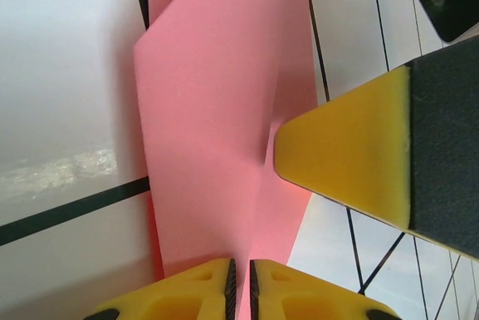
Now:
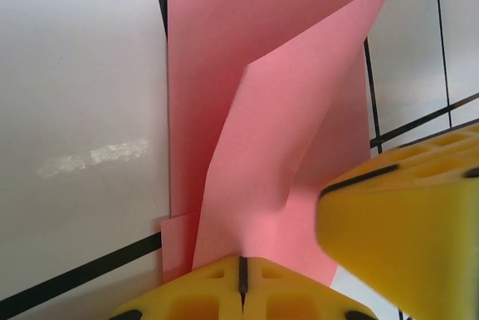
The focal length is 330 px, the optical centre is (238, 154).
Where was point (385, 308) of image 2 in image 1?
[346, 269]
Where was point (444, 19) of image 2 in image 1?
[383, 18]
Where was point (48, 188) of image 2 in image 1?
[43, 129]
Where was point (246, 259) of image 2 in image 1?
on the gripper
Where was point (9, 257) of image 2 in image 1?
[10, 187]
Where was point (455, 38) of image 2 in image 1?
[394, 35]
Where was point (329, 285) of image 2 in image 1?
[295, 242]
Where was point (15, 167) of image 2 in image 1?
[13, 108]
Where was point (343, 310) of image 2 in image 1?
on the gripper
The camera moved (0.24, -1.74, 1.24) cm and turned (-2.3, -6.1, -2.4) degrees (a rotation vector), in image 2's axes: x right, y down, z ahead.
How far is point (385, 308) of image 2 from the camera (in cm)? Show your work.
Same point in image 1: (346, 269)
Lens distortion: small
With the camera's turn undone = (346, 269) rotated by (2.3, 6.1, 2.4) degrees = (380, 264)
Disparity in y = 264 - 308 = -44 px
Pixels from centre = 264 - 154 = 110 px
Depth = (focal length * move down - pixels from centre * move ahead) / disparity = (330 * (-1.74) - 110 * 1.24) / (-44) = (-574.2 - 136.4) / (-44) = -710.6 / (-44) = 16.2 cm
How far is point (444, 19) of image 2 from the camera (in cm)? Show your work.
Same point in image 1: (383, 18)
Lens distortion: small
With the camera's turn undone = (383, 18) rotated by (2.3, 6.1, 2.4) degrees = (437, 1)
Disparity in y = 1 - 19 = -18 px
Pixels from centre = 1 - 154 = -153 px
Depth = (focal length * move down - pixels from centre * move ahead) / disparity = (330 * (-1.74) - (-153) * 1.24) / (-18) = (-574.2 - (-189.72)) / (-18) = -384.48 / (-18) = 21.4 cm
